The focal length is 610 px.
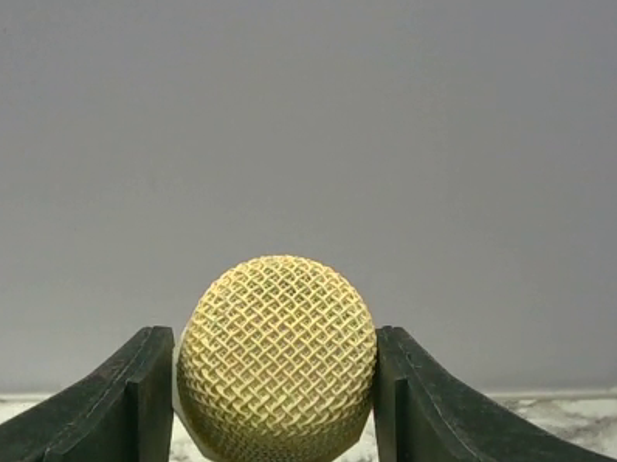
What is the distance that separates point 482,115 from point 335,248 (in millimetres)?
186

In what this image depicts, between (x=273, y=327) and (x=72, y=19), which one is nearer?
(x=273, y=327)

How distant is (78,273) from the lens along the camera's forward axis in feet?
2.051

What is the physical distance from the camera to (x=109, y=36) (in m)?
0.455

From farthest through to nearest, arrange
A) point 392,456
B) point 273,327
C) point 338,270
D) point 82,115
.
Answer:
point 338,270 → point 82,115 → point 273,327 → point 392,456

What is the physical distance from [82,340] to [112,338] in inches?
1.44

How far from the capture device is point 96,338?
2.287ft

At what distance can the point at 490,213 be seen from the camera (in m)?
0.553

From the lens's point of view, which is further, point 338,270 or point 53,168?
point 338,270

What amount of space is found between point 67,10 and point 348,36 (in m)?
0.204

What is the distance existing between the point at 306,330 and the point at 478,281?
515mm

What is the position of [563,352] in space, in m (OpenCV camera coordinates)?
(0.288, 0.138, 0.683)

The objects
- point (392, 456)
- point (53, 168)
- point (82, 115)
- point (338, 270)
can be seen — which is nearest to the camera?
point (392, 456)

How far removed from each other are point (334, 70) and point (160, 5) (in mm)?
134

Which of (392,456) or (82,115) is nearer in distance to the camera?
(392,456)

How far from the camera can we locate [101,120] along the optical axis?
0.502m

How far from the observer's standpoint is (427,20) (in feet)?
1.441

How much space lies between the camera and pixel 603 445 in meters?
0.661

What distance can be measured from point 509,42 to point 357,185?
0.548 ft

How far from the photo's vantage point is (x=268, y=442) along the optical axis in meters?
0.122

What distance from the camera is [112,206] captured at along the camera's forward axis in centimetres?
56.3

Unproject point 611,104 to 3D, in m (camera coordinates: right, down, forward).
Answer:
(0.236, -0.098, 0.478)

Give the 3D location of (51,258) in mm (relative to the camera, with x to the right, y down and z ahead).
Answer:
(-260, 28, 610)
